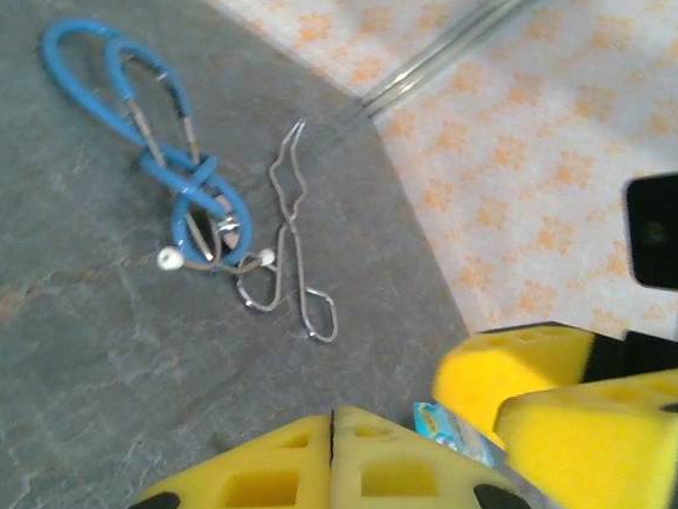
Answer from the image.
- Say which is nearer to the lens: the spot at (482, 354) or the spot at (522, 286).
- the spot at (482, 354)
- Say which is nearer to the lens: the spot at (442, 60) or the spot at (273, 312).
- the spot at (273, 312)
- Say which is nearer to the lens: the spot at (445, 241) or the spot at (109, 273).
- the spot at (109, 273)
- Give the depth of the spot at (117, 141) relative to the camera. Roughly is fine. Say it as you would aloud.
- thirty centimetres
- The spot at (445, 241) from the spot at (117, 141), distance? Roughly is fine. Say it as you would aloud.
- fifty-five centimetres
- What is the distance between the spot at (482, 354) and the spot at (109, 273), measured point to point? Roughly is fine. Say it as you would aloud.
- twenty centimetres
